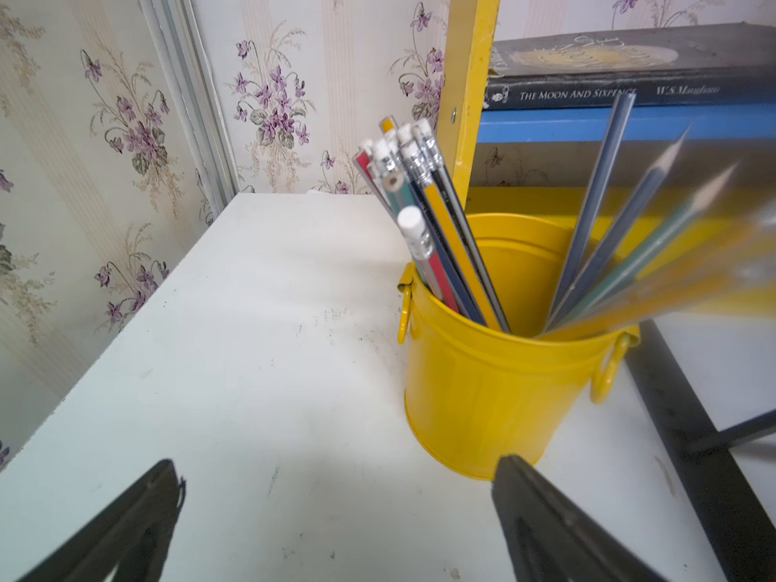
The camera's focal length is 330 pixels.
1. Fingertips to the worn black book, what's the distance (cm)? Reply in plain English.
Around 31.5 cm, I'd say.
